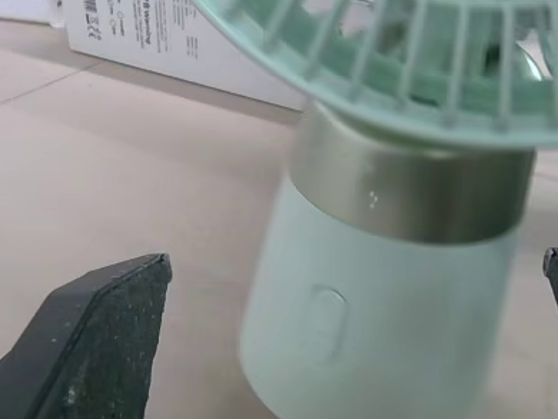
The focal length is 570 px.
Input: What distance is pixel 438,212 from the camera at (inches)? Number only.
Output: 5.0
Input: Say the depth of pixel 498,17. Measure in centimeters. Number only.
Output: 9.2
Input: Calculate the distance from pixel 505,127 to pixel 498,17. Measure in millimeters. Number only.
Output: 19
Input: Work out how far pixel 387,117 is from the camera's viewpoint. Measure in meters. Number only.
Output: 0.095
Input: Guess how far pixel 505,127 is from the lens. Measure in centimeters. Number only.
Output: 9.1
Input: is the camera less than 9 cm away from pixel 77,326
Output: yes
